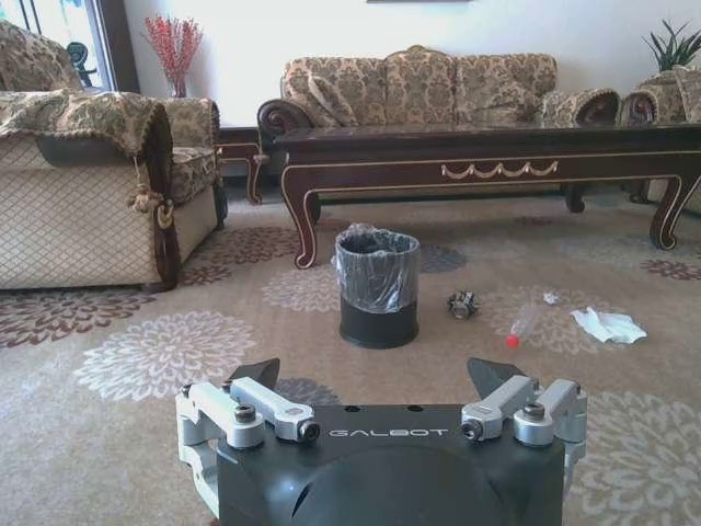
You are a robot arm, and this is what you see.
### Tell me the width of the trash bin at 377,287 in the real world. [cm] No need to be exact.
21 centimeters

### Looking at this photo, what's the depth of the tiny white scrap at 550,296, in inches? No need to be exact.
55 inches

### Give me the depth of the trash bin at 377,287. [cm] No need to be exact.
109 centimeters

